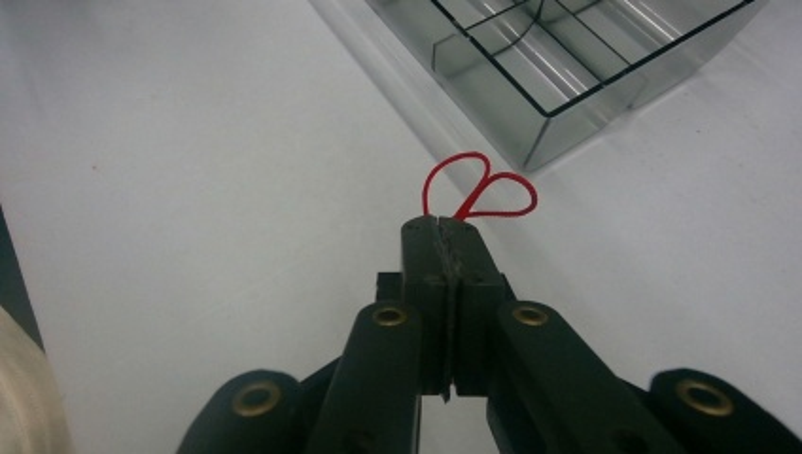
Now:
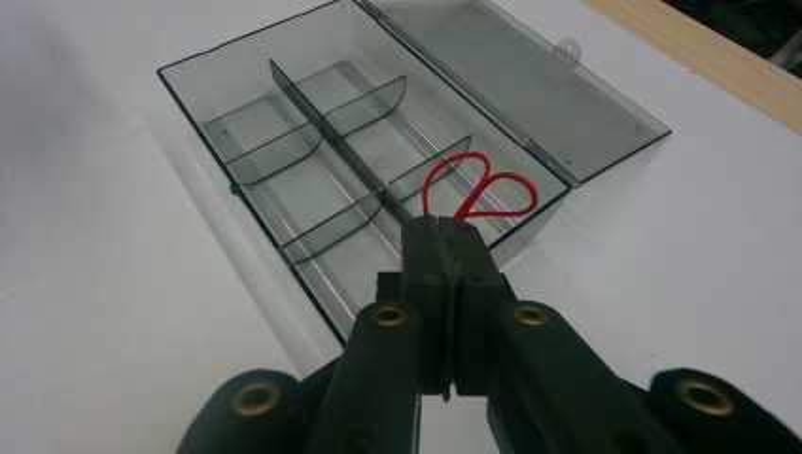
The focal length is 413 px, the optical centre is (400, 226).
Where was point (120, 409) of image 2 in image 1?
[270, 202]
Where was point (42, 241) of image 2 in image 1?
[173, 49]
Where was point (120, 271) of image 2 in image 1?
[254, 80]
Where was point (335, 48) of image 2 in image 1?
out of view
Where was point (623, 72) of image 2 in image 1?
out of view
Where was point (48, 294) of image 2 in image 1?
[185, 97]
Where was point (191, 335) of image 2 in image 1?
[335, 141]
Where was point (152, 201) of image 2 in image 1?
[279, 17]
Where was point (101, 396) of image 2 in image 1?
[250, 189]
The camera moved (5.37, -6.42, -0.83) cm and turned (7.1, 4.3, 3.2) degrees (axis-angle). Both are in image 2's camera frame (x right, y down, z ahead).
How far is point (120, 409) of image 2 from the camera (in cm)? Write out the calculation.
Match in image 1: (270, 202)
Lens distortion: small
Without the rotation = (270, 202) rotated by (-7.1, -4.3, -3.2) degrees = (235, 262)
Parallax in y = 262 - 409 = -147 px
Pixels from centre = 262 - 226 = 36 px
Depth = (focal length · move down - pixels from centre · move ahead) / parallax = (413 · (-6.42) - 36 · (-0.83)) / (-147) = (-2651.46 - (-29.88)) / (-147) = -2621.58 / (-147) = 17.8 cm
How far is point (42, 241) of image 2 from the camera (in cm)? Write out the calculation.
Match in image 1: (173, 49)
Lens distortion: small
Without the rotation = (173, 49) rotated by (-7.1, -4.3, -3.2) degrees = (133, 114)
Parallax in y = 114 - 241 = -127 px
Pixels from centre = 114 - 226 = -112 px
Depth = (focal length · move down - pixels from centre · move ahead) / parallax = (413 · (-6.42) - (-112) · (-0.83)) / (-127) = (-2651.46 - 92.96) / (-127) = -2744.42 / (-127) = 21.6 cm
